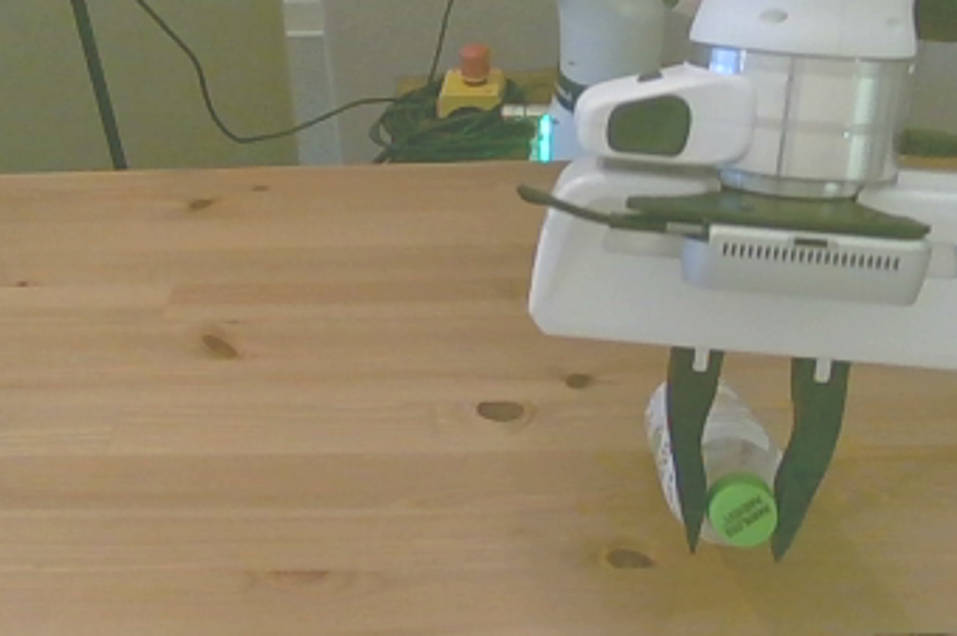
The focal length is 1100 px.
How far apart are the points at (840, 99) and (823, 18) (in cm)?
3.0
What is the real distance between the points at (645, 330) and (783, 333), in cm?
5.6
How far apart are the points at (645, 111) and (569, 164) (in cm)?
4.2
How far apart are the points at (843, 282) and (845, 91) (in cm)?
8.4
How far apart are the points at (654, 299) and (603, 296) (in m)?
0.021
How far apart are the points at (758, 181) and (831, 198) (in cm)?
3.0
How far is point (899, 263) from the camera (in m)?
0.442
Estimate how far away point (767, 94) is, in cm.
40.7
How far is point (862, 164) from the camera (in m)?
0.413
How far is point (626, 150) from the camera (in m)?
0.427
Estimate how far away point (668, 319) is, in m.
0.457
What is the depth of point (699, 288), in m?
0.452
